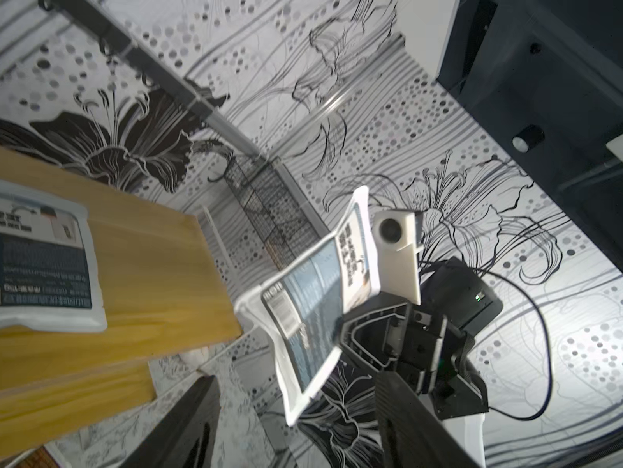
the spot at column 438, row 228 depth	74.5 centimeters.
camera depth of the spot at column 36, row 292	15.9 centimeters.
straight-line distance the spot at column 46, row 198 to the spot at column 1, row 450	22.9 centimeters.
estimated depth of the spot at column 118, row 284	22.6 centimeters.
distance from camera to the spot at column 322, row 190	84.0 centimeters.
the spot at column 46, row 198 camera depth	20.5 centimeters.
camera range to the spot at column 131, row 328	21.6 centimeters.
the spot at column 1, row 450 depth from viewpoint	22.5 centimeters.
